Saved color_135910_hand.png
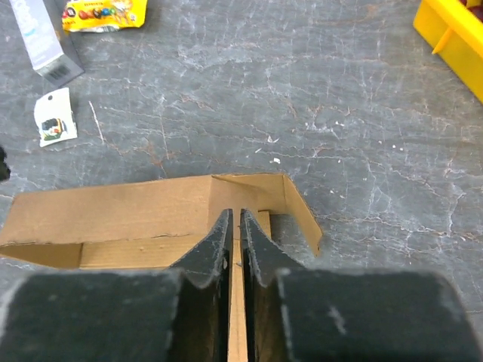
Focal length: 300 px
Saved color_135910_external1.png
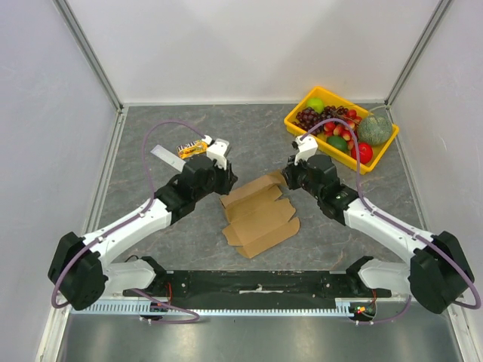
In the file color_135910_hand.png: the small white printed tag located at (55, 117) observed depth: 367 millimeters
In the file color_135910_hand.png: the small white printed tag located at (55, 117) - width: 50 millimeters
